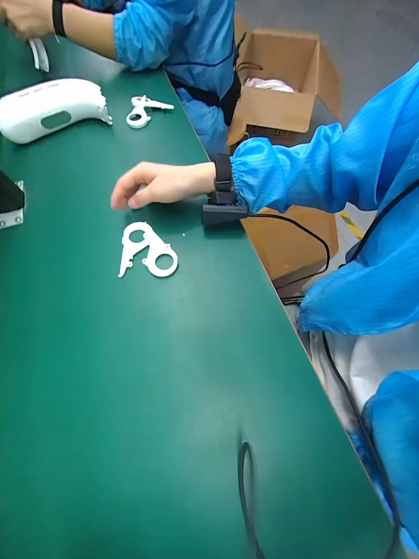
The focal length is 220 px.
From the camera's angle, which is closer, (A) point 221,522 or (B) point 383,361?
(B) point 383,361

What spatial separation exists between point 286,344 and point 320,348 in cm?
10.6

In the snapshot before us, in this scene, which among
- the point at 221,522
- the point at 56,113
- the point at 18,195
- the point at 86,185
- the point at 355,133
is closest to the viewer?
the point at 355,133

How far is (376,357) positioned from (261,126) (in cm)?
125.0

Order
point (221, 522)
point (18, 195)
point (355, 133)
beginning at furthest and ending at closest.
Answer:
point (18, 195), point (221, 522), point (355, 133)

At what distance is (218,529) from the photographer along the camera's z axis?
0.914 feet

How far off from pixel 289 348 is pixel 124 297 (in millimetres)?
375

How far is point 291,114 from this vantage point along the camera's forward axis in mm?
1167

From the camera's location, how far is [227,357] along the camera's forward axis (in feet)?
1.562

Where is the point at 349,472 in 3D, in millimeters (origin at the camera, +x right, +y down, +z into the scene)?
(205, 282, 317)

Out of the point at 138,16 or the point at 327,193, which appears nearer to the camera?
the point at 327,193

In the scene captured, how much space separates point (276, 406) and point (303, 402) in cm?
5.0

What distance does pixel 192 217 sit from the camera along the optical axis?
0.370 meters

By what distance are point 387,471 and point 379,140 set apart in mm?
349

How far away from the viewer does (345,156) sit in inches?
9.97

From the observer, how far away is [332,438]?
35.8 centimetres

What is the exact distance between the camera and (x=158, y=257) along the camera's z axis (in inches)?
13.14

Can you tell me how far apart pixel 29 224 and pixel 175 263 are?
0.275 m

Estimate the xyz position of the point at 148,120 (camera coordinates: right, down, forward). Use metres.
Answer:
(-0.133, -0.347, 0.473)

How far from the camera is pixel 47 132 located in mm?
439

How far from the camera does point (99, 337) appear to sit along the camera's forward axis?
1.492ft

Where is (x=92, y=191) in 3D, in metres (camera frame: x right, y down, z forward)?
(-0.331, -0.248, 0.611)

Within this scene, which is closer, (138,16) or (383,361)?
(383,361)
